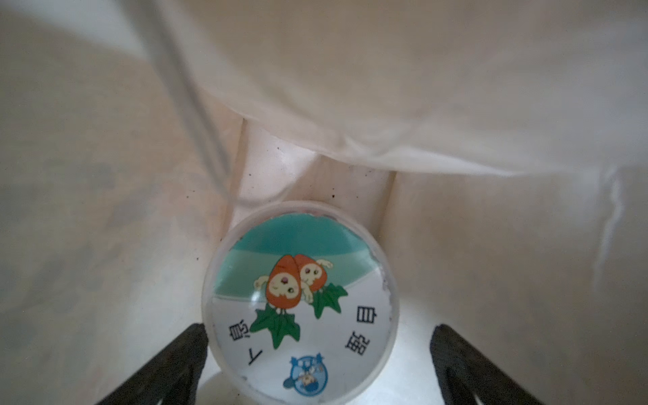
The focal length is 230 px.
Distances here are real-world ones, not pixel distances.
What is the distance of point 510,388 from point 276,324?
0.078 m

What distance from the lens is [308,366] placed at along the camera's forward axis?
95 mm

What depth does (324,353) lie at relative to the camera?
0.095 metres

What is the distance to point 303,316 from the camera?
0.097 meters

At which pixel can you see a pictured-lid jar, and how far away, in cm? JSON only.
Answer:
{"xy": [301, 302], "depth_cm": 9.7}

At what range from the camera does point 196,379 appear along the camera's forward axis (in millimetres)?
87

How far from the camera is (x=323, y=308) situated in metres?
0.097

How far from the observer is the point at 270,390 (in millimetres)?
94

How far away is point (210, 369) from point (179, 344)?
6.3 cm

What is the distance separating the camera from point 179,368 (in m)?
0.077

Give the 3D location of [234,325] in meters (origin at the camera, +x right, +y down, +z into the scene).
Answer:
(-0.035, 0.047, 0.095)

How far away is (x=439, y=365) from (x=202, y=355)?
9.4 centimetres

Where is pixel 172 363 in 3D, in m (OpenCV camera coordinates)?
(-0.047, 0.048, 0.074)

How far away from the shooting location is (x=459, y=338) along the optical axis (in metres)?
0.080
